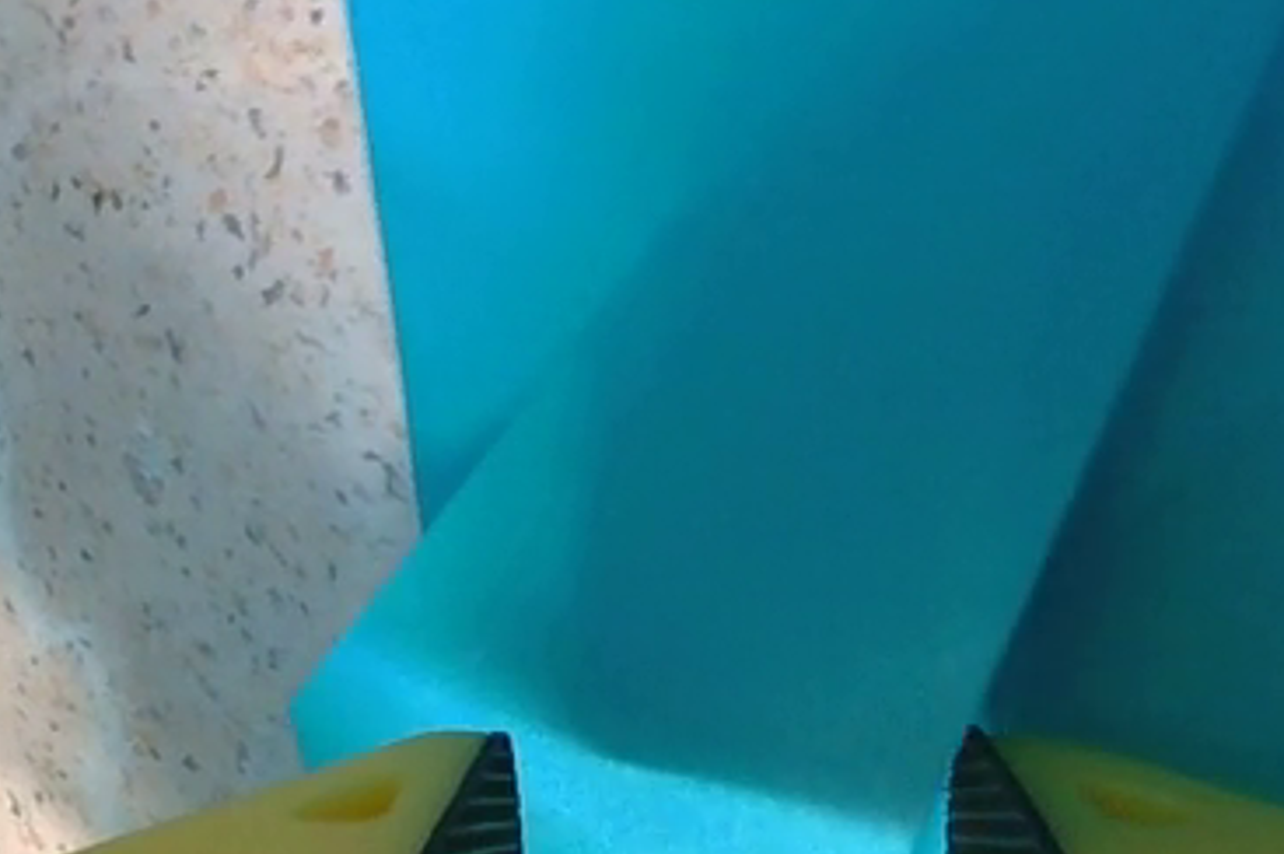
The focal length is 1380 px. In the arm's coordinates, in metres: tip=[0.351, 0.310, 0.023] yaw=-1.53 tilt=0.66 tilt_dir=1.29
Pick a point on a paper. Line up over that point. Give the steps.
Paper: pixel (785, 243)
Going straight down, the gripper lands at: (755, 783)
Error right in the picture ≈ -0.001 m
Error up in the picture ≈ 0.037 m
Picture right, in the arm's axes = (cos(yaw), sin(yaw)) = (cos(-1.53), sin(-1.53)) = (0.041, -0.999)
Picture up, in the arm's axes = (-sin(yaw), cos(yaw)) = (0.999, 0.041)
Move = error right * picture right + error up * picture up = -0.001 * (0.041, -0.999) + 0.037 * (0.999, 0.041) = (0.037, 0.003) m
New position = tip + move = (0.351, 0.310) + (0.037, 0.003) = (0.388, 0.313) m
Distance to move = sqrt(0.037^2 + 0.003^2) = 0.037 m
Lined up already (within 0.02 m)? 0.037 >= 0.02, so no
